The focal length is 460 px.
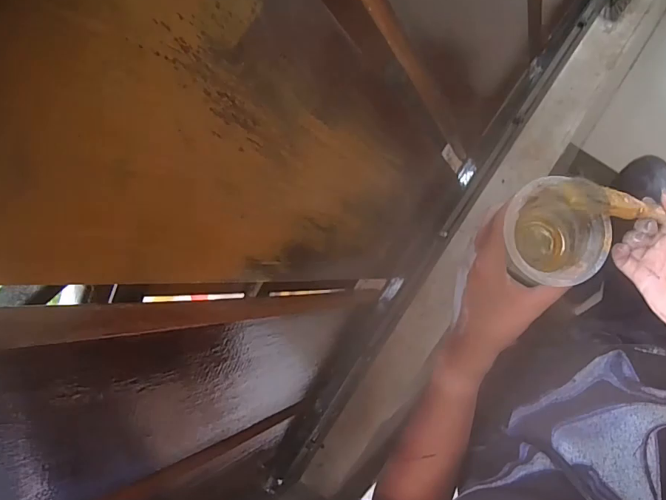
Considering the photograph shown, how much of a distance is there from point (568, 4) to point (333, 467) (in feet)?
2.592

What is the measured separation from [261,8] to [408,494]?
422mm

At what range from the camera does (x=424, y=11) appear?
478 millimetres

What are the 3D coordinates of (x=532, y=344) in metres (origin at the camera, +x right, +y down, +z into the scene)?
(0.247, 0.119, 0.521)

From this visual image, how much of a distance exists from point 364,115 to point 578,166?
0.845 meters

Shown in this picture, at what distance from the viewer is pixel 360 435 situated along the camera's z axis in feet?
2.329

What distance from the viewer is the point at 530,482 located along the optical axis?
0.807 ft

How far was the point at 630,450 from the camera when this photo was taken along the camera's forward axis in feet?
0.753

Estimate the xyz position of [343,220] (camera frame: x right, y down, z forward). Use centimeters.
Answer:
(0.8, -2.2, 33.5)

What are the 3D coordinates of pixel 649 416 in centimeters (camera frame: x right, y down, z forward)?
(21.7, 12.0, 24.7)

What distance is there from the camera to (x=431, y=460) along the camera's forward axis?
1.294ft

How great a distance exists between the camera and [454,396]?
38.2 centimetres

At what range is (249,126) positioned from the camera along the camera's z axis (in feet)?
0.641

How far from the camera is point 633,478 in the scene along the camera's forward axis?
0.205 m

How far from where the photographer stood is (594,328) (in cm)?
48.0
